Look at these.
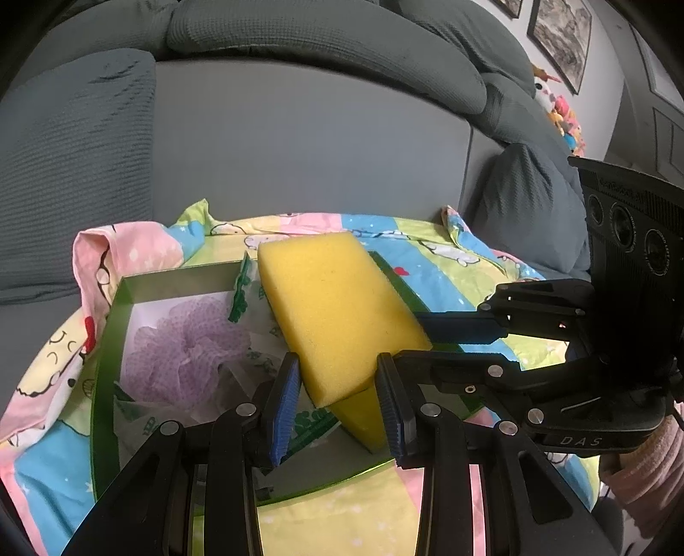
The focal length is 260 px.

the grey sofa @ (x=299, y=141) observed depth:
43cm
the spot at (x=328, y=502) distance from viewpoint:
15cm
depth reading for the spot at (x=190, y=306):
21cm
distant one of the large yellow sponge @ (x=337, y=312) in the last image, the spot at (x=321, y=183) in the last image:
the spot at (x=321, y=183) in the last image
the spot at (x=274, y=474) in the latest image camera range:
15cm
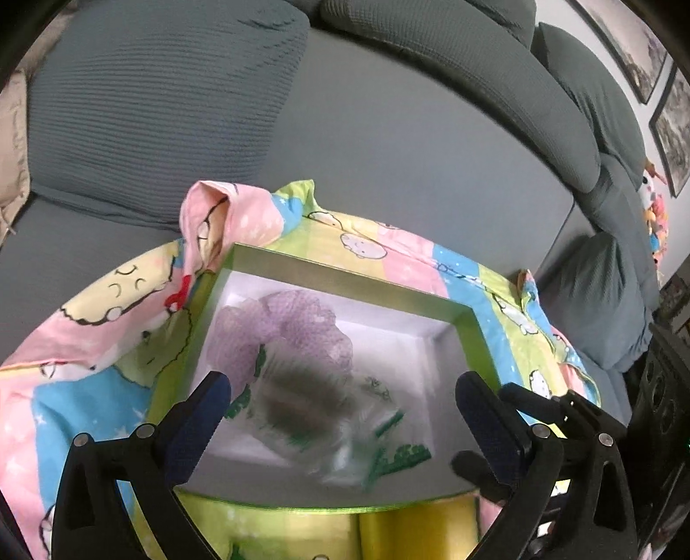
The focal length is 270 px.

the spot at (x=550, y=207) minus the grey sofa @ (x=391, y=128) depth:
9cm
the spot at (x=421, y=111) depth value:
41cm
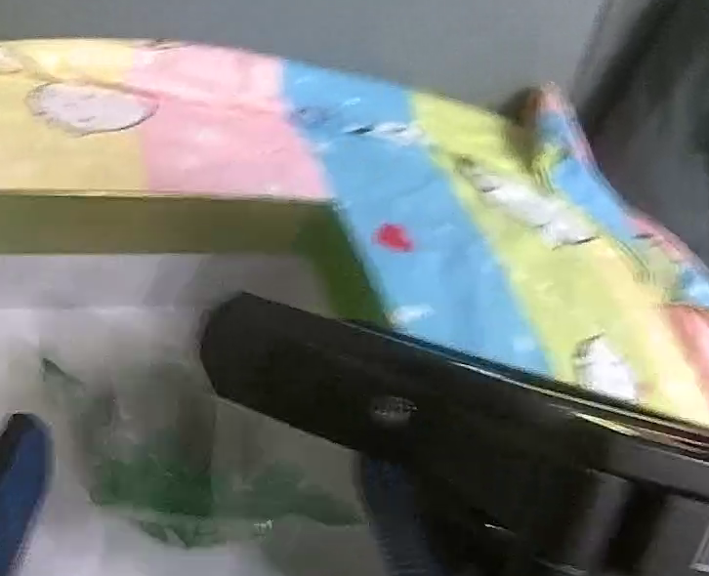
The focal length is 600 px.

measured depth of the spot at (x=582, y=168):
55cm
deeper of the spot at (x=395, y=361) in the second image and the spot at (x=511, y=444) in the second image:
the spot at (x=395, y=361) in the second image
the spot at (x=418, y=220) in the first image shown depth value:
61cm
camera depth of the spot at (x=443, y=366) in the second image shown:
31cm
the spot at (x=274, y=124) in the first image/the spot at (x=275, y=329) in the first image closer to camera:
the spot at (x=275, y=329) in the first image
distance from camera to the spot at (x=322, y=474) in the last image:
25cm
